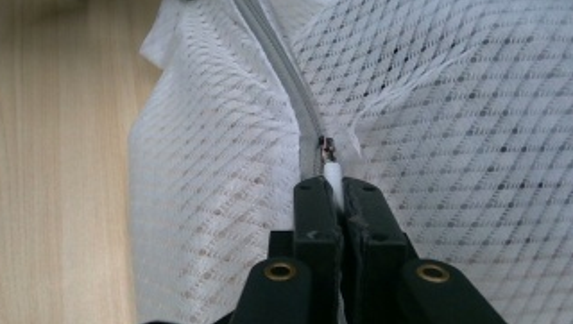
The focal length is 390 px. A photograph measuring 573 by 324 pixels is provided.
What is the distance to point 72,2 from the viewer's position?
0.278m

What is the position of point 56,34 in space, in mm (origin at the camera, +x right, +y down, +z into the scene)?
(-148, -82, 256)

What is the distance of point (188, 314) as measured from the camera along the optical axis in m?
0.117

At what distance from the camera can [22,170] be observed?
19.2cm

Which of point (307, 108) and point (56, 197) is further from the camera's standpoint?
point (56, 197)

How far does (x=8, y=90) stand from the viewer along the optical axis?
8.90 inches

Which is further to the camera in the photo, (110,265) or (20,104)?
(20,104)

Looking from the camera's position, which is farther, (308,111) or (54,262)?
(54,262)

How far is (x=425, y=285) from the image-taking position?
63mm

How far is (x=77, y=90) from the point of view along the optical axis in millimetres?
225

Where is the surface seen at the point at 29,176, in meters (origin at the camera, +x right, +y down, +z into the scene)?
(-0.124, 0.007, 0.190)

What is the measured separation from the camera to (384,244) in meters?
0.070

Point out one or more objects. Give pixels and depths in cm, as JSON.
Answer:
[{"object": "zipper", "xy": [274, 47], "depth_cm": 16.1}]

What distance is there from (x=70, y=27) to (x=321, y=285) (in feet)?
0.865

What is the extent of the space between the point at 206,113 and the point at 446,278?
11.1 centimetres

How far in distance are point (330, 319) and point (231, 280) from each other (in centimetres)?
4.8

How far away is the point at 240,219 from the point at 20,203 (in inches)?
4.90

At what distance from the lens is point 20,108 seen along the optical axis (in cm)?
21.8
